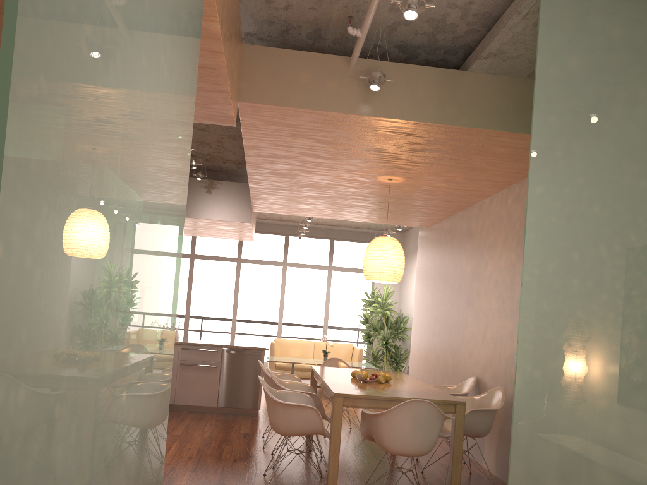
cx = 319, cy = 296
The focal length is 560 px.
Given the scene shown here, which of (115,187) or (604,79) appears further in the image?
(604,79)

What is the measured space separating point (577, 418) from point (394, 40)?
9.28ft

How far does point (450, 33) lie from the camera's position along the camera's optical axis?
3.85 meters

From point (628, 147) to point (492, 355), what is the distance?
117 inches

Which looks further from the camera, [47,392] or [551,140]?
[551,140]

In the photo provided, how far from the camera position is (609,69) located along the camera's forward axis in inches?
115

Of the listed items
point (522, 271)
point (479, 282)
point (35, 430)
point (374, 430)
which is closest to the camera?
point (35, 430)

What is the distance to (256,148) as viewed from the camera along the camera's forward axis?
15.9ft

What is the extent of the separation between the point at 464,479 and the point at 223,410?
11.0ft

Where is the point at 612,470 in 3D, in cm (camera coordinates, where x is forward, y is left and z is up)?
(288, -151, -90)

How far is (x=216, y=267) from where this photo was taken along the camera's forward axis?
40.4ft

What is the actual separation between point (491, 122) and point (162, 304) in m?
3.13

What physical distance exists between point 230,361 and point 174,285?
218 inches

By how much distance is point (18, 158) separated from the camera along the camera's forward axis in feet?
2.12

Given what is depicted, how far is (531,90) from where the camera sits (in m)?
3.99

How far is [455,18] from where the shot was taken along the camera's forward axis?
3658 millimetres

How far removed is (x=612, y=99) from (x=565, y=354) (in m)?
1.36

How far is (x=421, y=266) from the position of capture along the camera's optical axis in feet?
27.7

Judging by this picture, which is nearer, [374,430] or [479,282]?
[374,430]

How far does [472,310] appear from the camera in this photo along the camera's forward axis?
6194 mm

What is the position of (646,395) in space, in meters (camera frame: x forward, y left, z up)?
(2.91, -1.70, -0.52)

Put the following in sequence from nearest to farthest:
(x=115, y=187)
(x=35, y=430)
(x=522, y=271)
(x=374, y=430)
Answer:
1. (x=35, y=430)
2. (x=115, y=187)
3. (x=522, y=271)
4. (x=374, y=430)

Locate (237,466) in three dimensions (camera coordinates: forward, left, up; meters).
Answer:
(4.92, 0.72, -1.50)
